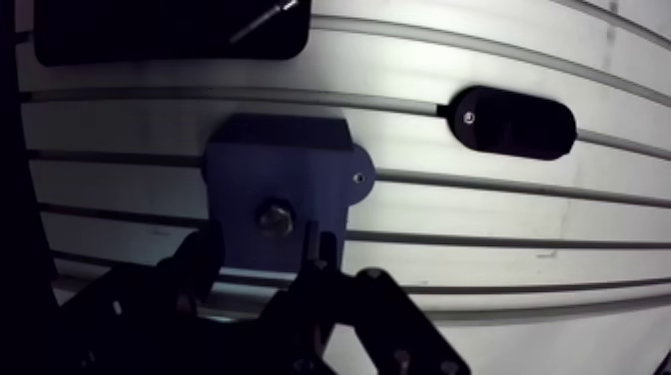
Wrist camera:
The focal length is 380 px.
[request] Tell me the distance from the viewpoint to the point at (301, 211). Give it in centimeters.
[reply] Around 19.9 cm.
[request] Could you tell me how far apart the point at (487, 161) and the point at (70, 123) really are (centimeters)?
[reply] Around 31.9 cm.
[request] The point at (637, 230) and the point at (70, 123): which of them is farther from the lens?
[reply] The farther one is the point at (637, 230).
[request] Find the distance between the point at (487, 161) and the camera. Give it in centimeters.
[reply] About 26.3 cm.
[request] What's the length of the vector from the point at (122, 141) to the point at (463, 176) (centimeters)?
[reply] It's about 25.3 cm.
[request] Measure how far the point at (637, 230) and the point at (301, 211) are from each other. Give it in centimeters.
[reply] My estimate is 34.0 cm.
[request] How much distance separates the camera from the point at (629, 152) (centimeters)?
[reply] It's 26.0 cm away.
